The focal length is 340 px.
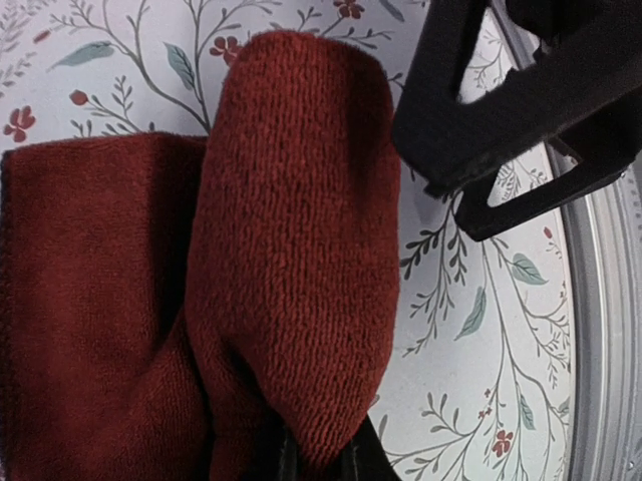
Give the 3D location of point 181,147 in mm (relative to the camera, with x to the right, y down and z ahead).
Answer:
(-46, -29, 106)

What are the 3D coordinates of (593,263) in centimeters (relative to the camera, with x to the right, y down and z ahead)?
(19.0, 1.9, 18.3)

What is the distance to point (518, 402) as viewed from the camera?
145 mm

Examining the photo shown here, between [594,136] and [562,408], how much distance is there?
161 mm

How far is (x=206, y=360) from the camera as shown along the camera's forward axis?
0.08 metres

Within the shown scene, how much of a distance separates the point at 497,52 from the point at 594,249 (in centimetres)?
15.1

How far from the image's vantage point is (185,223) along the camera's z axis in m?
0.11

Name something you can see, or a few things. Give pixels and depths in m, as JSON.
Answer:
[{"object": "roll", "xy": [291, 251], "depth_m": 0.066}]

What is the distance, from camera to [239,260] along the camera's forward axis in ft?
0.22

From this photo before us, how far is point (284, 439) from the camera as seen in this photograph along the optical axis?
0.209 ft

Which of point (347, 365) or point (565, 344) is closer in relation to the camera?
point (347, 365)

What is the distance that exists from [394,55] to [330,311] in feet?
0.47

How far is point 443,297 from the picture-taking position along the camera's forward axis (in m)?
0.14

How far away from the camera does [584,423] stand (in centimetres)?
16.7

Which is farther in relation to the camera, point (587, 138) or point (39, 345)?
point (587, 138)

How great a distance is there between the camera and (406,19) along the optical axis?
165 millimetres

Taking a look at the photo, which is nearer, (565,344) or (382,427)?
(382,427)

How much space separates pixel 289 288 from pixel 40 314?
8.6cm
